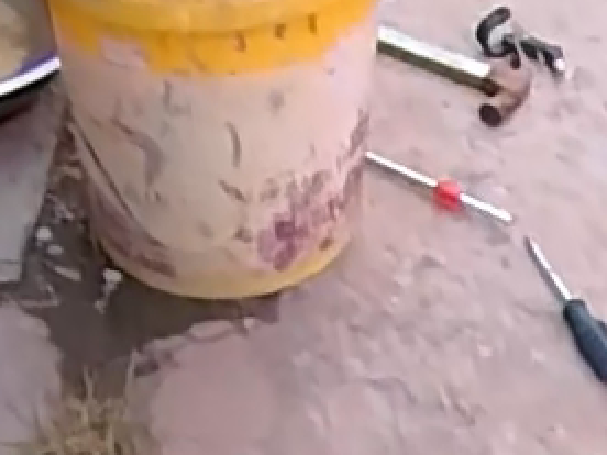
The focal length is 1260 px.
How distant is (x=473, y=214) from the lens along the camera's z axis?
129.2cm

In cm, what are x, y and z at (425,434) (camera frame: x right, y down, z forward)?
(10.3, 17.5, 107.8)

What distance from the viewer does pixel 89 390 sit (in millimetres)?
1060

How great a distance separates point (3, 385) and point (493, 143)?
61.7 cm

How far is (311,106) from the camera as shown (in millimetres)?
1008

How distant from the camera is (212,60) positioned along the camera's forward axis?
38.74 inches

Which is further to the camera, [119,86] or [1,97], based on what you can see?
[1,97]

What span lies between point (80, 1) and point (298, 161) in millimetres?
229

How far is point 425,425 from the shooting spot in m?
1.08

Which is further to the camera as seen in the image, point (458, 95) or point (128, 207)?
point (458, 95)

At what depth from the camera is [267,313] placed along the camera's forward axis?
118.3 cm

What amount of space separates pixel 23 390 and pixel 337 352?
285mm

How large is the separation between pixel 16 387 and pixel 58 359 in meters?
0.05

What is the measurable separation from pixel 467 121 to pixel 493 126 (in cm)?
3.0

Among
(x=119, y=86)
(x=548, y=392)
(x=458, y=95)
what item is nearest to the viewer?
(x=119, y=86)

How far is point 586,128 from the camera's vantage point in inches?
55.86

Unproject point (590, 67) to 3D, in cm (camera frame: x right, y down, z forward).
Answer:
(35.1, -19.7, 154.5)

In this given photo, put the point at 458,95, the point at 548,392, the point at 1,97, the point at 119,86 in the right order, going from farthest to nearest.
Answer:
1. the point at 458,95
2. the point at 1,97
3. the point at 548,392
4. the point at 119,86

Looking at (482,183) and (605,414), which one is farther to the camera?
(482,183)

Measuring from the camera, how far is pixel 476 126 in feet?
4.64

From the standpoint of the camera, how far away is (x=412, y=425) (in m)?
1.08

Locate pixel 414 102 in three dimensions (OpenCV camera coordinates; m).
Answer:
(0.128, -0.144, 1.447)

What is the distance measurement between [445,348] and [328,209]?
166 mm
